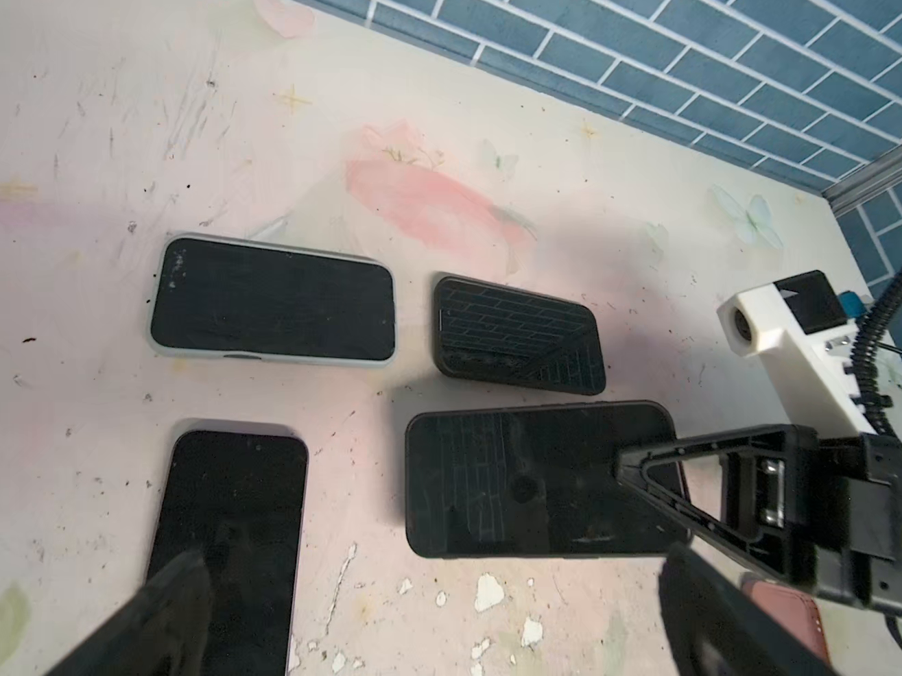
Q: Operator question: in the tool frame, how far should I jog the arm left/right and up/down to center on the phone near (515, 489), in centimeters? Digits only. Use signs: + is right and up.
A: [4.8, -11.1]
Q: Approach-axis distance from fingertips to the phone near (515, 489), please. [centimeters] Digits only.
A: 12.2
